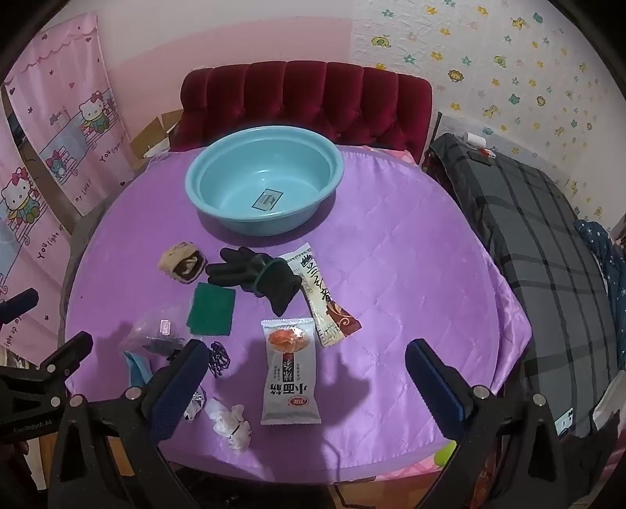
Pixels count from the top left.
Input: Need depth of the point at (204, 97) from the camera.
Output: 86.4 centimeters.
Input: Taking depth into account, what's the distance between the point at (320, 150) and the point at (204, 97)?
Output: 92.8 centimeters.
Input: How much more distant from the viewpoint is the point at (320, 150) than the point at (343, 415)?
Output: 15.5 centimeters.
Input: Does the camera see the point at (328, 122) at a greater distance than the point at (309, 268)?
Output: Yes.
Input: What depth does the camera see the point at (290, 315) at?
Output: 33.5 centimeters.
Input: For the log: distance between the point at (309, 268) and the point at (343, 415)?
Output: 21.1 centimeters.
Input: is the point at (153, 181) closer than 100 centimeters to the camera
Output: Yes.
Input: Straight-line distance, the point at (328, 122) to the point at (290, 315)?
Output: 100.6 centimeters.
